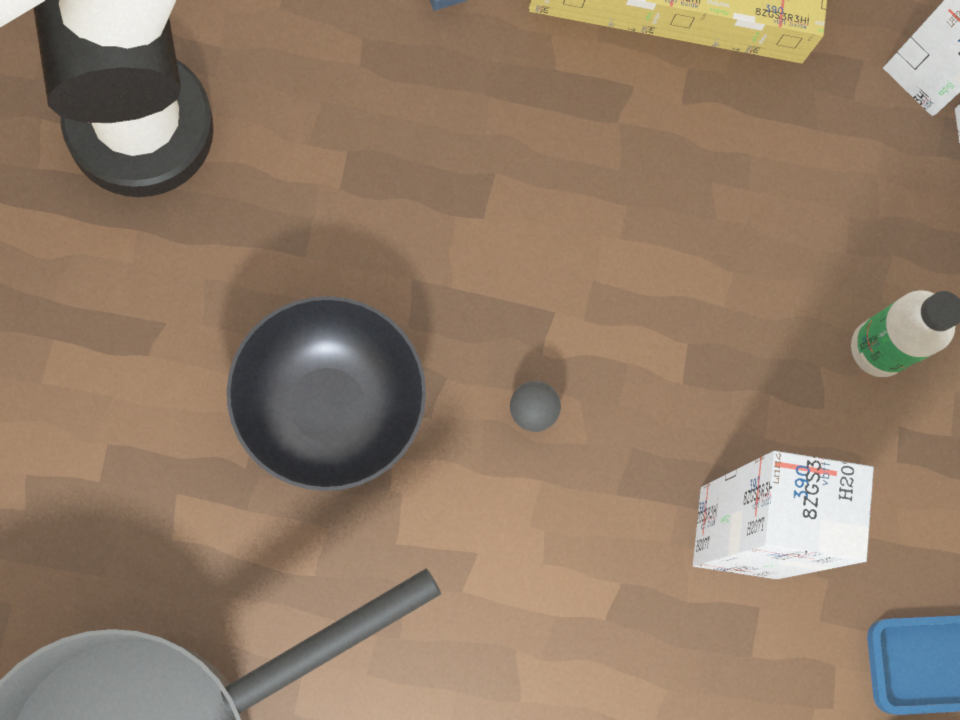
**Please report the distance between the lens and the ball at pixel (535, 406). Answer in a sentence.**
The ball at pixel (535, 406) sits 112.2 cm from the camera.

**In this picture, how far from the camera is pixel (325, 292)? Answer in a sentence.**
Pixel (325, 292) has a depth from the camera of 116.9 cm.

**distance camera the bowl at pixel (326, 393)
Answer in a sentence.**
Along the camera's viewing axis, the bowl at pixel (326, 393) is 114.6 cm out.

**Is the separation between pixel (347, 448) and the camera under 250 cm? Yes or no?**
Yes

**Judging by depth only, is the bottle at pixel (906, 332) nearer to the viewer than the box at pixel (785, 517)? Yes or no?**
No

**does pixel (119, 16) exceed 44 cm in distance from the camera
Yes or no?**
Yes

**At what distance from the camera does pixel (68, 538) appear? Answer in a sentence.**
Looking through the camera, pixel (68, 538) is about 110.3 cm away.

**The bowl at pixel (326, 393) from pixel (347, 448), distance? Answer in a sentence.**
The 3D distance between the bowl at pixel (326, 393) and pixel (347, 448) comes to 5.0 cm.

